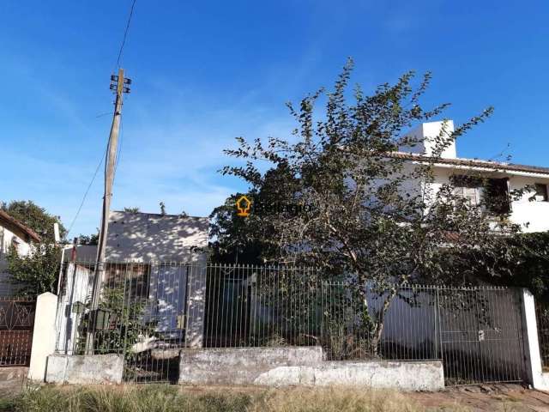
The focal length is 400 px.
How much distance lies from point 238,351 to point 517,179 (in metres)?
14.2

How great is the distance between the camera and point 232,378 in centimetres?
792

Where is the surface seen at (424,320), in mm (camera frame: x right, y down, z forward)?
(4290, 3282, 11547)

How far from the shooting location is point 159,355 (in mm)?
10398

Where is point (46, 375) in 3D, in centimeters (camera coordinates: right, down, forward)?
(-418, 311, 739)

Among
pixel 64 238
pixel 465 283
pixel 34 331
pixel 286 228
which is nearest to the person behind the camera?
pixel 34 331

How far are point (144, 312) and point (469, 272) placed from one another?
8.14 m

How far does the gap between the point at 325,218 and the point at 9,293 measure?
11860mm

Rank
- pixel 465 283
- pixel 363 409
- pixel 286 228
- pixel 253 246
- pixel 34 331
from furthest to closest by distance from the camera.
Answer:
pixel 253 246
pixel 465 283
pixel 286 228
pixel 34 331
pixel 363 409

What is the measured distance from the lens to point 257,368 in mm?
8031

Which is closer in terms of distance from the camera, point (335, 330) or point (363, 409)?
point (363, 409)

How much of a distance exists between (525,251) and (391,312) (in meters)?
4.28

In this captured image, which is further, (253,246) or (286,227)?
(253,246)

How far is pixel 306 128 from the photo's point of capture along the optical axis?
10047 mm

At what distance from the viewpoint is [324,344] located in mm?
8992

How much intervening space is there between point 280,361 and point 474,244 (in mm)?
5496

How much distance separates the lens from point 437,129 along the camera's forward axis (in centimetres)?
1673

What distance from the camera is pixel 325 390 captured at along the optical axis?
6910 mm

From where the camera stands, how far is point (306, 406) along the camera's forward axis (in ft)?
19.1

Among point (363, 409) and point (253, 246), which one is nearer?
point (363, 409)

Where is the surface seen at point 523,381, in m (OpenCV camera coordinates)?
(5.86, 4.13, 9.48)

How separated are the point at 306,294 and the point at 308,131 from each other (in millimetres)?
3969

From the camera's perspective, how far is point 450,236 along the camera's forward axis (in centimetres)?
1001
